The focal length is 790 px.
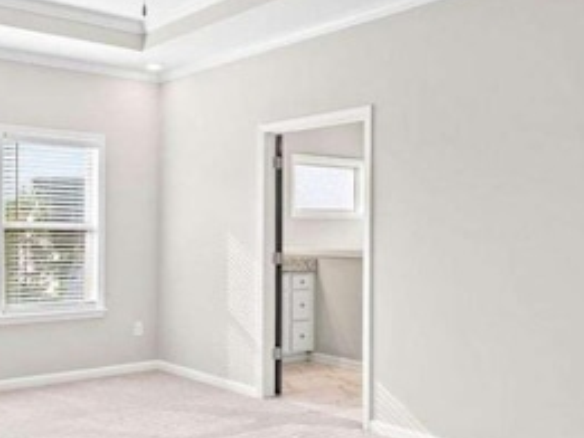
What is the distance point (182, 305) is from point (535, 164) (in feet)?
11.4

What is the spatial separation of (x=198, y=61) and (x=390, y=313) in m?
2.73

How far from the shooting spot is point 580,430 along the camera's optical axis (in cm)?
389

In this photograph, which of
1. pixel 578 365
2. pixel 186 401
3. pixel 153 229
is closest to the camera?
pixel 578 365

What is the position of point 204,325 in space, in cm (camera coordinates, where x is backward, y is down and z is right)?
(-635, 85, -71)

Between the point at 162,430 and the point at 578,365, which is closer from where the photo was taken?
the point at 578,365

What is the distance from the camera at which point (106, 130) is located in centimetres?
648

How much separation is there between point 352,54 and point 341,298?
284 centimetres

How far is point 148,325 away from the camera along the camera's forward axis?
678 centimetres

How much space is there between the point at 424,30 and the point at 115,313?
352 cm

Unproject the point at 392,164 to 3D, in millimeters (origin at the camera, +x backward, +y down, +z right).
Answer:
(-4836, -339, 607)

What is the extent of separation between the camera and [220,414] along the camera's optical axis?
5311 millimetres

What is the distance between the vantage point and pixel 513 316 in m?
4.17

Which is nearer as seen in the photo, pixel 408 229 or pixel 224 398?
pixel 408 229

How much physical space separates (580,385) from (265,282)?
99.7 inches

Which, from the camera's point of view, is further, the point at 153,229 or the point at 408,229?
the point at 153,229

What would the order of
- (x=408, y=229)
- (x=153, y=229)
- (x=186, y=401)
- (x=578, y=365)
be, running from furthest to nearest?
(x=153, y=229)
(x=186, y=401)
(x=408, y=229)
(x=578, y=365)

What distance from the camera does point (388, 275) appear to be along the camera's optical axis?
192 inches

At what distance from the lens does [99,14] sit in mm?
5683

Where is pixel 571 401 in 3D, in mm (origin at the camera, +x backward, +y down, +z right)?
(-3922, 871, 1336)

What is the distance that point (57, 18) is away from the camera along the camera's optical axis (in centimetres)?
546

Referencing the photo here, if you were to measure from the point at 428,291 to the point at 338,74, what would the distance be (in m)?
1.55

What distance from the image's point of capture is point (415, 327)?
4.71 metres
